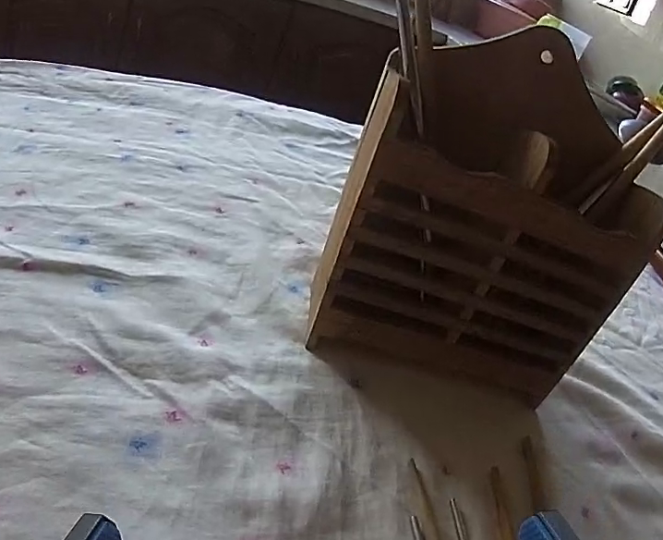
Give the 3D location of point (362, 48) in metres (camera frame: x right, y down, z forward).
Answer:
(0.069, -0.491, 1.203)

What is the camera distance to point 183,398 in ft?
0.83

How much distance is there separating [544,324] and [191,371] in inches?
7.45

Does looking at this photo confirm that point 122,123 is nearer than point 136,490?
No

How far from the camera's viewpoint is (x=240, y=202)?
1.358 feet

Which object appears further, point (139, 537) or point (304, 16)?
point (304, 16)

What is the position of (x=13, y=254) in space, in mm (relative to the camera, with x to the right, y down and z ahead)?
(-179, -14, 291)

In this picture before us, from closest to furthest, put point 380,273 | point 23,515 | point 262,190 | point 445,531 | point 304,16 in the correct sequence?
point 23,515 < point 445,531 < point 380,273 < point 262,190 < point 304,16

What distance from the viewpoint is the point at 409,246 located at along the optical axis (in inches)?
10.91

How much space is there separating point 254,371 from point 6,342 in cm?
12.6

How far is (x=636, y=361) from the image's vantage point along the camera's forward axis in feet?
1.43

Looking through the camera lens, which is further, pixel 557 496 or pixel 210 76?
pixel 210 76

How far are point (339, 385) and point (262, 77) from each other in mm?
1036

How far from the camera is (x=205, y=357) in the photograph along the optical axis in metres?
0.28

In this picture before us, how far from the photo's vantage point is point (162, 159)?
0.43m

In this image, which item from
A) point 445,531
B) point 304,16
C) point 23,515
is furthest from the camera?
point 304,16

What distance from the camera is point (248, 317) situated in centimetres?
31.6

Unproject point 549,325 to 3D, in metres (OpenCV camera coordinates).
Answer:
(0.121, 0.028, 0.302)

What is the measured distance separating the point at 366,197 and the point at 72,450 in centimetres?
17.0

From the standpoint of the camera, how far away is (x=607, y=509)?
28.2 cm

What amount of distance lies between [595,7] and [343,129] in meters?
1.40

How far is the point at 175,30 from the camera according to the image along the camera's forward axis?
1.09 m

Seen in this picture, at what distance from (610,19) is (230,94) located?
54.50 inches
